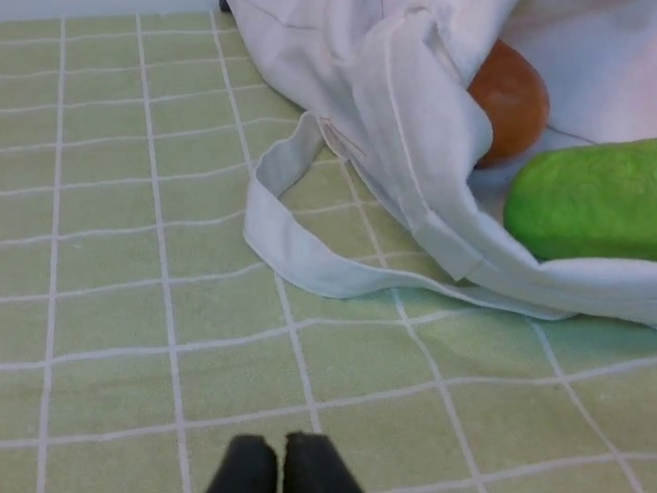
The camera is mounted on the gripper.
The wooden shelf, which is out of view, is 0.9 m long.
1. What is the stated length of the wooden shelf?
0.9 m
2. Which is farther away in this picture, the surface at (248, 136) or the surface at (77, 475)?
the surface at (248, 136)
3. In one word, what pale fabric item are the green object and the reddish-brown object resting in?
Bag
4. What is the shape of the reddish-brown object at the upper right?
The visible part of the object is rounded.
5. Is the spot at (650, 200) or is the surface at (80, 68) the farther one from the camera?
the surface at (80, 68)
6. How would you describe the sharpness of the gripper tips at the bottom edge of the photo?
The gripper tips appear dark and blurred.
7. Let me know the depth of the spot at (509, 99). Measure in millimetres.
381 mm
